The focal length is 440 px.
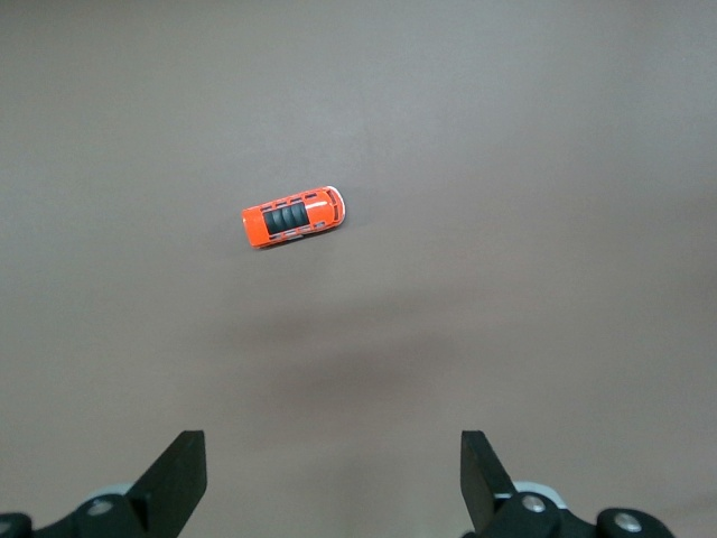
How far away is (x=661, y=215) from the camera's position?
56.9 cm

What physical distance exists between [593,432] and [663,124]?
426 millimetres

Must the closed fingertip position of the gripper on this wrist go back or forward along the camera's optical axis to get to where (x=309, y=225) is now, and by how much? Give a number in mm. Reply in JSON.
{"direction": "forward", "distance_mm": 346}

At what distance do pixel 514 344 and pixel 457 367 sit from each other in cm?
8.4

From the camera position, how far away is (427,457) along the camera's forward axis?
615 mm

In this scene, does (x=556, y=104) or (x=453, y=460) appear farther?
(x=453, y=460)

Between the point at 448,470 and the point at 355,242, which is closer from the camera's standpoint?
the point at 355,242

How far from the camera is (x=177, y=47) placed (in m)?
0.518

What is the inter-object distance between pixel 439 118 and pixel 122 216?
1.381 feet

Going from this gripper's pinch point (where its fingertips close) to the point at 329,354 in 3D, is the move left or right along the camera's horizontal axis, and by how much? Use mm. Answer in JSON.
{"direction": "left", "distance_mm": 33}

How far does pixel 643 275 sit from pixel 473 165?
0.913 feet

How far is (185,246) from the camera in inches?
22.06

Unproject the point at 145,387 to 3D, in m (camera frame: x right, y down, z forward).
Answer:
(-0.296, 0.155, 0.589)

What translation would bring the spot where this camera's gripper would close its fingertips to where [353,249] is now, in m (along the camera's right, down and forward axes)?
(-0.001, -0.094, 0.402)

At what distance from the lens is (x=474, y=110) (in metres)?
0.540

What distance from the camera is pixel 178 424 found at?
0.598 meters

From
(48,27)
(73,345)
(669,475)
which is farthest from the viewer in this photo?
(669,475)

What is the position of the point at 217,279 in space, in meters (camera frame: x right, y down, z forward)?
(-0.189, 0.008, 0.569)

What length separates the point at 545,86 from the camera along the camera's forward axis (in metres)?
0.538

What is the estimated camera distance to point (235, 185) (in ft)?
1.800

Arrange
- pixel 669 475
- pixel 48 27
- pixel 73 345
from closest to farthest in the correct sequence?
pixel 48 27
pixel 73 345
pixel 669 475

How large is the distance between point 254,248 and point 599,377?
19.92 inches

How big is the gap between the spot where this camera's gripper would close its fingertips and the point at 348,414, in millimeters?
457

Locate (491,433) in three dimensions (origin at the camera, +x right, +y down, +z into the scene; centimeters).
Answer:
(18.3, 22.6, 61.2)

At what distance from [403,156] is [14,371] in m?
0.591

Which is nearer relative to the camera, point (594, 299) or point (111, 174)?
point (111, 174)

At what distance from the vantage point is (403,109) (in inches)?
21.17
